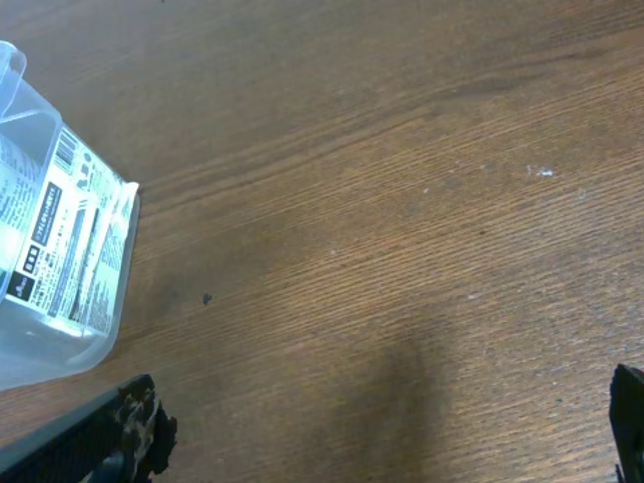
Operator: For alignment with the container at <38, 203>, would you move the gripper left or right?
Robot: left
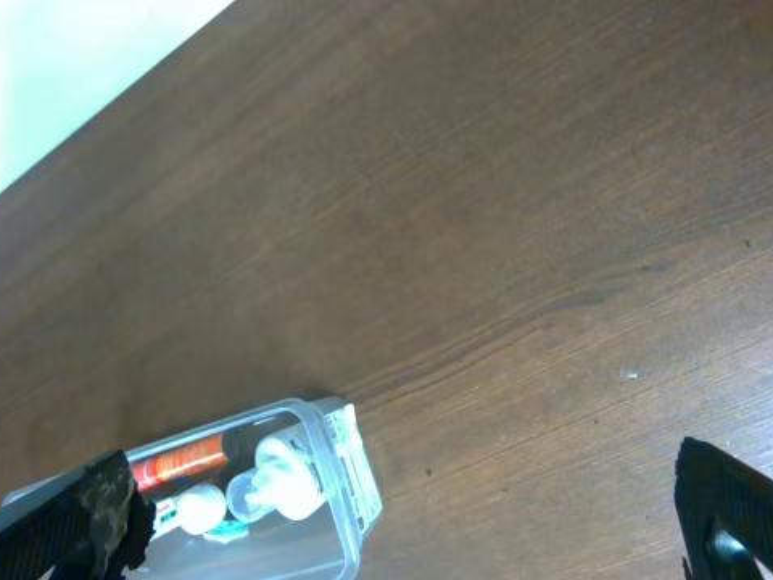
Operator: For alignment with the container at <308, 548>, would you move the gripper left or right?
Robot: left
